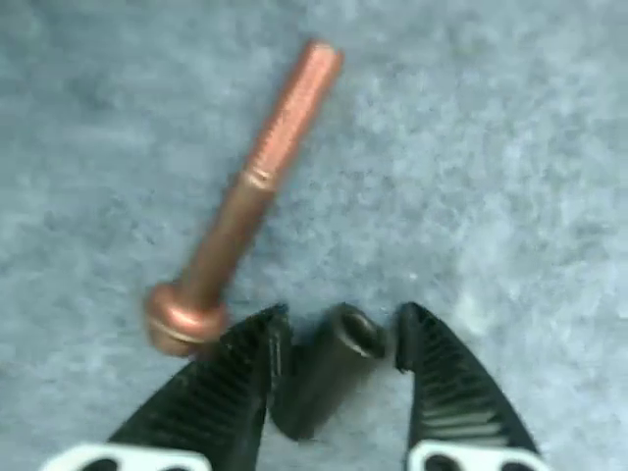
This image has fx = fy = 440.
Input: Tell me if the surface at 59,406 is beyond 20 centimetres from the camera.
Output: no
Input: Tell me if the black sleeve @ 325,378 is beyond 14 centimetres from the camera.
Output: no
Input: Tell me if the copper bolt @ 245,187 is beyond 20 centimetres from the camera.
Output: no
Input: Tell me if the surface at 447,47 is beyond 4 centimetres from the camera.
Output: yes
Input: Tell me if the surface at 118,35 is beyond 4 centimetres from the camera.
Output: yes
